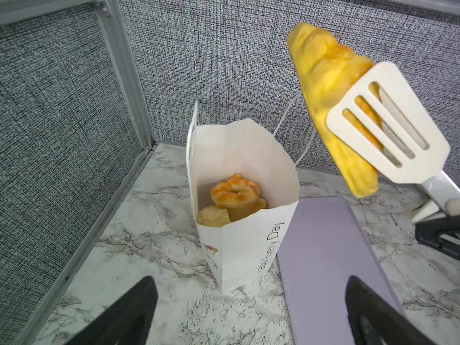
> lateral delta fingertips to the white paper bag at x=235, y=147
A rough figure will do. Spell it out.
One inch left
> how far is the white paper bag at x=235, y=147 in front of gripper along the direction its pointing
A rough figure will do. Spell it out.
Thirteen inches
